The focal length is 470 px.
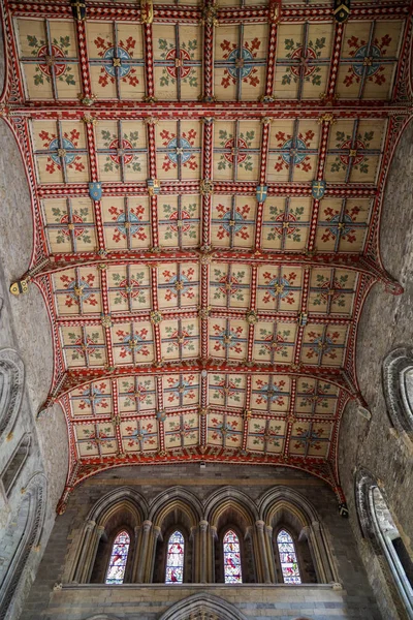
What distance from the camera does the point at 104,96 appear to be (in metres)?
12.7

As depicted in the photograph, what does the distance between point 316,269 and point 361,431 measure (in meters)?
5.45

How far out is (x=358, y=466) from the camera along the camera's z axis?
15.3m

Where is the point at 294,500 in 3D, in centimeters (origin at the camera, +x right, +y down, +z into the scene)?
(330, 713, 1747)

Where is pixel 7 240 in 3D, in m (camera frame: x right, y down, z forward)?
(-5.09, -1.78, 11.95)

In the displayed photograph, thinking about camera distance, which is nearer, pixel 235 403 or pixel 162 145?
pixel 162 145

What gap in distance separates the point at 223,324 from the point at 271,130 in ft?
22.2

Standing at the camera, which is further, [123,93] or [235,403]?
[235,403]

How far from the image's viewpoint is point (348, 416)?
1652 cm

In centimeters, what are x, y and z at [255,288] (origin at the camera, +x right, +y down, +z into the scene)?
(167, -72, 1591)

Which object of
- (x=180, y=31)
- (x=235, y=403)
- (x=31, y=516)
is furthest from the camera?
(x=235, y=403)

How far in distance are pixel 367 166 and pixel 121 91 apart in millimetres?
7219

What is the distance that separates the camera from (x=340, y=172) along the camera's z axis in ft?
45.0

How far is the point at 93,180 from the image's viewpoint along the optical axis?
13703 mm

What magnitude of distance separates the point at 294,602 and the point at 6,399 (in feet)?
33.8

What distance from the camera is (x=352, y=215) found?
14.2m

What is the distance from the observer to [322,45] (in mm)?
12117

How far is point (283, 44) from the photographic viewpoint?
1217 cm

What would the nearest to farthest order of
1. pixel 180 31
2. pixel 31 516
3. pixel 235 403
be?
pixel 180 31, pixel 31 516, pixel 235 403

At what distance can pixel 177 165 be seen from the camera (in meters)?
13.9

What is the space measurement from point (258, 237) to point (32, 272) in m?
6.96

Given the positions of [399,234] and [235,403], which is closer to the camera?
[399,234]

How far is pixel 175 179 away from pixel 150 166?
0.83 m
